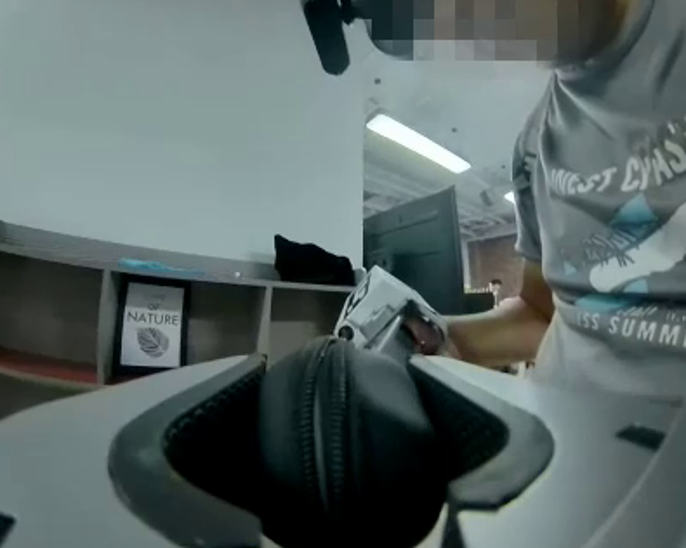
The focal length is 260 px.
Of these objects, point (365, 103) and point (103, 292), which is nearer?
point (103, 292)

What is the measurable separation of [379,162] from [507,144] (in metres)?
1.49

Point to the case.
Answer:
(337, 458)

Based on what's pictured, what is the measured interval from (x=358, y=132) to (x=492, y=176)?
3095 mm

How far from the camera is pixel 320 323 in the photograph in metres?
0.74

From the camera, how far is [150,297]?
0.49 metres

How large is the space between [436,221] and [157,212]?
38.04 inches

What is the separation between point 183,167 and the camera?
1.787 ft

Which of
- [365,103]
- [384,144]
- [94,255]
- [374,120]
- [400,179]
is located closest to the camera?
[94,255]

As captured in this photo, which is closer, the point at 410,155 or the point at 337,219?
the point at 337,219

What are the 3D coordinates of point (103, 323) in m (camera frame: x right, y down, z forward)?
(-0.412, 0.102, 0.361)

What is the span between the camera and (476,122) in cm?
209.9

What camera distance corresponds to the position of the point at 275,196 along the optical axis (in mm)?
685

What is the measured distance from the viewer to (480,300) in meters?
2.22

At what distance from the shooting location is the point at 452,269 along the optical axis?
96.4cm

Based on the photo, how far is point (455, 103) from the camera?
1872mm

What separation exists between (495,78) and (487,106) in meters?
0.35

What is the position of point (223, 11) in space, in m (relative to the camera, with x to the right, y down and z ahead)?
(-0.418, -0.898, 0.579)
